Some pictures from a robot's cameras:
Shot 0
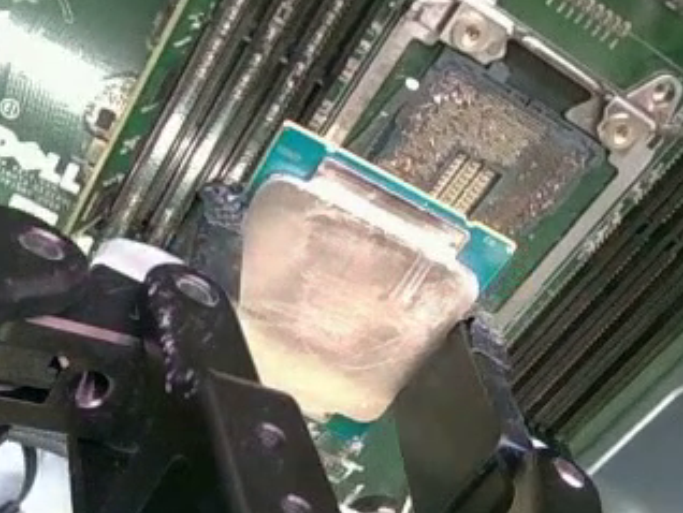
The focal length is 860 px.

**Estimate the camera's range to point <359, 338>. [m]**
0.152

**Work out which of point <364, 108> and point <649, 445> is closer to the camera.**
point <364, 108>

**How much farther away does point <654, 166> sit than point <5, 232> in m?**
0.131

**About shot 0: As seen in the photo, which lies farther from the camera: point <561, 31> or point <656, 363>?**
point <656, 363>

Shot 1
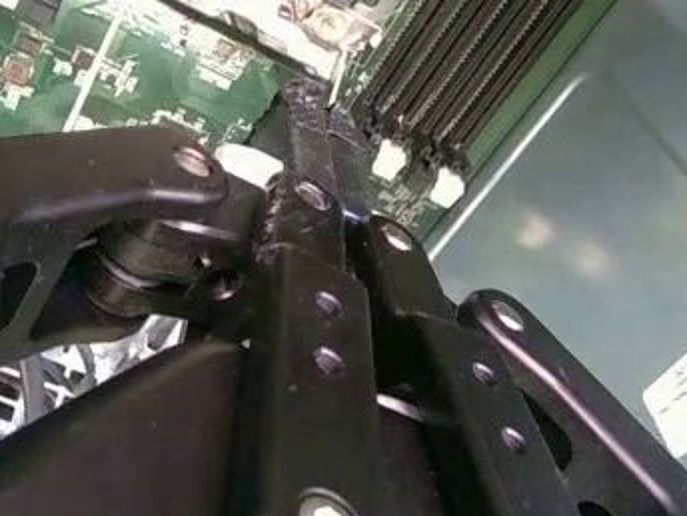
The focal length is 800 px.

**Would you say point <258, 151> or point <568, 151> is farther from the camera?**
point <568, 151>

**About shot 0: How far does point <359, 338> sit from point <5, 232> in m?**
0.069

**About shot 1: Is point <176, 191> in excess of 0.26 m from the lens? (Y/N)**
N

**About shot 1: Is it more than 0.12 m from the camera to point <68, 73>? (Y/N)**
Y

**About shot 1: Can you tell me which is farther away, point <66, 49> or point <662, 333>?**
point <66, 49>

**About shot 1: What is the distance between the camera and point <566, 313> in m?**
0.200

